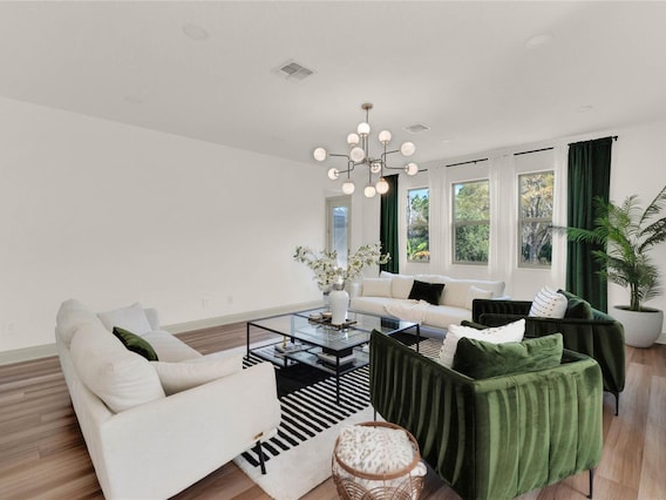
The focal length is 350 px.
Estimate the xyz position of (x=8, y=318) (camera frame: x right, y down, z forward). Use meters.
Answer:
(-3.52, 0.74, 3.78)

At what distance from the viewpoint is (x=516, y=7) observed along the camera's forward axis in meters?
2.17

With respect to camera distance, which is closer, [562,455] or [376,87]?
[562,455]

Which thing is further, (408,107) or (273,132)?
(273,132)

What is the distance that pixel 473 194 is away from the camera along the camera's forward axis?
19.6 feet

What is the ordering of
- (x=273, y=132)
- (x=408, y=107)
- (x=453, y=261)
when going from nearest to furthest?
1. (x=408, y=107)
2. (x=273, y=132)
3. (x=453, y=261)

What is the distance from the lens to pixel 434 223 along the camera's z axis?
6.25 meters

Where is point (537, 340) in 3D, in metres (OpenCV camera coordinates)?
(1.01, 0.45, 1.70)

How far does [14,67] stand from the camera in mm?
3031

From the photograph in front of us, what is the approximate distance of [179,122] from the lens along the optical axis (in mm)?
4415

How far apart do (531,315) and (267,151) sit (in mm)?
4602

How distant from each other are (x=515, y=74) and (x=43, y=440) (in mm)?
4575

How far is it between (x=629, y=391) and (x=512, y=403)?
7.81 feet

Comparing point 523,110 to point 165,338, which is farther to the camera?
point 523,110

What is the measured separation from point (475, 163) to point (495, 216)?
0.99 m

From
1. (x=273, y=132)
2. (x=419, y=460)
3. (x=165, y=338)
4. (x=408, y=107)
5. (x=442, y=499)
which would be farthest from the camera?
(x=273, y=132)

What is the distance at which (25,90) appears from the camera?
11.5 feet

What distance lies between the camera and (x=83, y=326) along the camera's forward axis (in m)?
2.11

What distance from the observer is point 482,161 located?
18.9 feet

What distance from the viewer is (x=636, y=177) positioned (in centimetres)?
446

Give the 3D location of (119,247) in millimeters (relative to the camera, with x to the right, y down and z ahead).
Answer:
(-2789, -39, 4534)

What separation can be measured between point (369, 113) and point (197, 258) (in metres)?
3.28

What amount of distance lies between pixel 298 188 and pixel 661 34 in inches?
204
